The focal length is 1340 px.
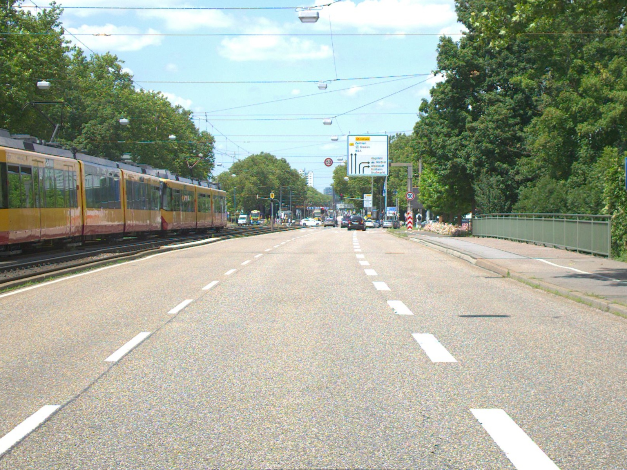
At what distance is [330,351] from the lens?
14.0 metres

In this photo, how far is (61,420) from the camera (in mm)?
9406

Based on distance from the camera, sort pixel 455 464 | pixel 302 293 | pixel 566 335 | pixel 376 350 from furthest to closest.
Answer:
pixel 302 293 > pixel 566 335 > pixel 376 350 > pixel 455 464

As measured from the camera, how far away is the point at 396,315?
61.4ft

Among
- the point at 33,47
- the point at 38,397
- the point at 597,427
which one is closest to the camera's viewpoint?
the point at 597,427

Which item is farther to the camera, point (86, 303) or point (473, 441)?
point (86, 303)

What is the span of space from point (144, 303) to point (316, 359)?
7838 millimetres

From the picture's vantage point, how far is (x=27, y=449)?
8267 mm

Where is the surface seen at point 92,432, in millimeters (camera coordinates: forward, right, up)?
(9045, -1486, -1325)

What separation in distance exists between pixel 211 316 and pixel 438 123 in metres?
60.2

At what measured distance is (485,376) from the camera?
1215 cm

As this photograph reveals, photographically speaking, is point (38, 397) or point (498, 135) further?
point (498, 135)

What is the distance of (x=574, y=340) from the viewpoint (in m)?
15.6

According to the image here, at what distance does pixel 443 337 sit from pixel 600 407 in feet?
17.5

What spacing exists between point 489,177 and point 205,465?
220 feet

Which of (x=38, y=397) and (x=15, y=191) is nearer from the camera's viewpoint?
(x=38, y=397)

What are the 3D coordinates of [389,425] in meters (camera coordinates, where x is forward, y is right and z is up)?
(9.41, 0.53, -1.33)

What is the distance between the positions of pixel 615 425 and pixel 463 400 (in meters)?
1.40

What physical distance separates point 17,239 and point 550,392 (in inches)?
1180

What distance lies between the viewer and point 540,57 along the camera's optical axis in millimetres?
74470

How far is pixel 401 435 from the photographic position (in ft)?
29.5

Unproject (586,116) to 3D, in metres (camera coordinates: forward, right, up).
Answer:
(66.36, 13.51, 5.81)

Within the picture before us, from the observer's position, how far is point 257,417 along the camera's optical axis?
9644 millimetres
